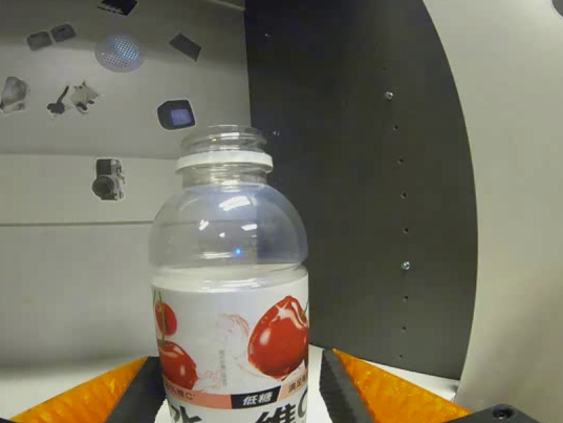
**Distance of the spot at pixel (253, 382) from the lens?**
10.6 cm

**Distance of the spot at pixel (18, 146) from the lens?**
22.7 cm

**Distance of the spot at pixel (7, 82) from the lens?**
21.5 cm

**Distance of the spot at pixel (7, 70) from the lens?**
21.3 cm

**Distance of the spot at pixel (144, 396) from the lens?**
10.4 cm

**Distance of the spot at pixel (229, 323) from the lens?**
10.5 cm

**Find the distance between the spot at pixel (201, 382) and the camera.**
10.5 cm

